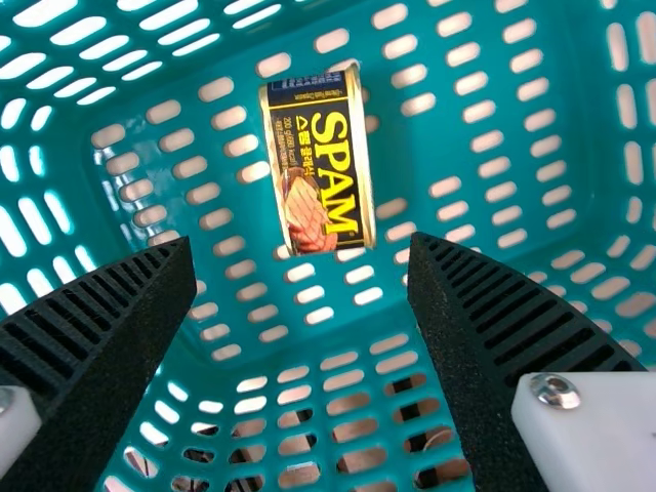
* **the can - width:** 0.049 meters
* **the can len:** 0.090 meters
